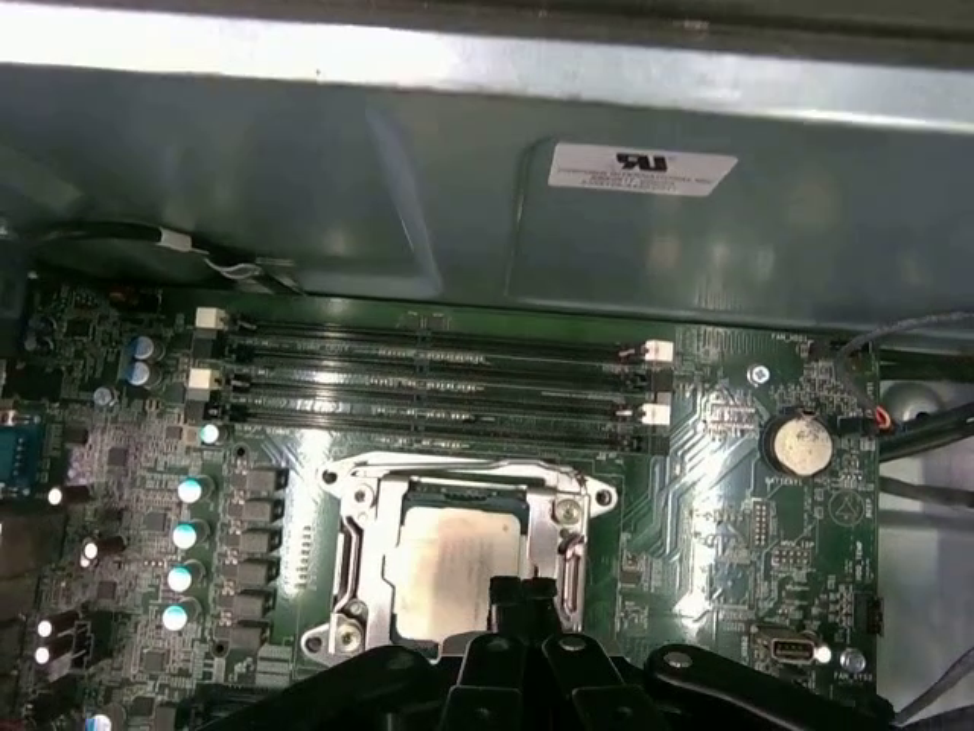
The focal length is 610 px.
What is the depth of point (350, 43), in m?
0.065
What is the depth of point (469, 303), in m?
0.214
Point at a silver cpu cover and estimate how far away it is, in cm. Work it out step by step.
Position in the image: (434, 524)
Edge pixels: (337, 557), (583, 571)
Apparent size = √((583 − 337)² + (571 − 557)²) = 246 px
Actual size ≈ 8.2 cm
Distance from the camera = focal length × actual size ÷ apparent size = 610 × 8.2 ÷ 246 = 20.3 cm
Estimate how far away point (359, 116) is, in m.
0.094
